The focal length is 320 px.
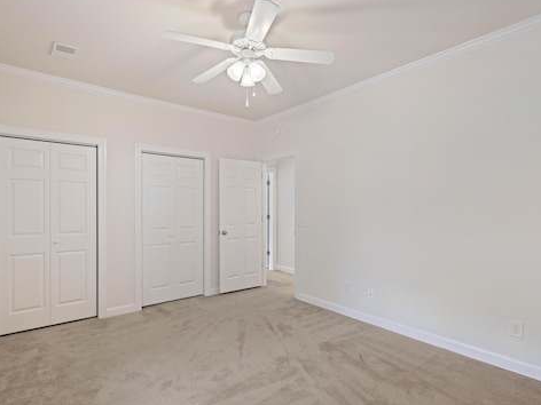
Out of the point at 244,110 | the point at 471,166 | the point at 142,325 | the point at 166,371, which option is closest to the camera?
the point at 166,371

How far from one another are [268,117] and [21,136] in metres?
3.15

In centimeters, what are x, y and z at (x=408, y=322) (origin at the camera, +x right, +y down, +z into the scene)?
(137, 120, 324)

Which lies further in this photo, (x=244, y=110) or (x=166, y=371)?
(x=244, y=110)

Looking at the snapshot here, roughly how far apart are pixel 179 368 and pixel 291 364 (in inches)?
35.4

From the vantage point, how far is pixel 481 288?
277 cm

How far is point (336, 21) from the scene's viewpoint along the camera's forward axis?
8.06 feet

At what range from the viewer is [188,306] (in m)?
4.05

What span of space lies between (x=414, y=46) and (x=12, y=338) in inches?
182

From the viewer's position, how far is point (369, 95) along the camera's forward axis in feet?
11.9

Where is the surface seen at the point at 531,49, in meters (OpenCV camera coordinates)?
(1.96, -1.15, 2.57)

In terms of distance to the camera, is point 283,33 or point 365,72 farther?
point 365,72

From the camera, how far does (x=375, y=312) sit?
3.53 m

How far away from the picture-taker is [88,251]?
3541mm

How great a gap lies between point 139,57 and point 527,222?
3.55 metres

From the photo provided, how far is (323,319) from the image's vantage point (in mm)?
3650

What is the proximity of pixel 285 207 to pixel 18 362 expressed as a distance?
16.3ft

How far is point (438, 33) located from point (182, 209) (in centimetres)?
340

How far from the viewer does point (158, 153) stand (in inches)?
164

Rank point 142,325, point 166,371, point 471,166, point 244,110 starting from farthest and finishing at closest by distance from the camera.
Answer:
point 244,110, point 142,325, point 471,166, point 166,371

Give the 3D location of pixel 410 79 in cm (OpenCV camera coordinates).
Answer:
(137, -121, 328)

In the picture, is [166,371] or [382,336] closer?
[166,371]

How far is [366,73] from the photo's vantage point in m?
3.43
